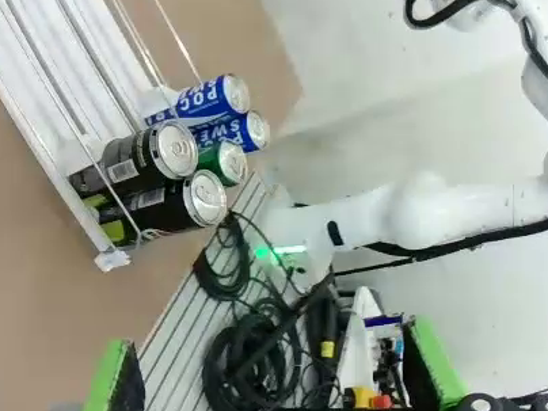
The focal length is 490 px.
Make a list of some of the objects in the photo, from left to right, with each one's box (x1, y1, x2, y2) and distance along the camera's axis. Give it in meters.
black beverage can: [69, 121, 198, 203]; 0.420 m
black beverage can: [96, 170, 228, 247]; 0.451 m
blue beverage can: [144, 73, 250, 126]; 0.548 m
blue beverage can: [190, 111, 270, 153]; 0.573 m
green beverage can: [198, 141, 248, 187]; 0.515 m

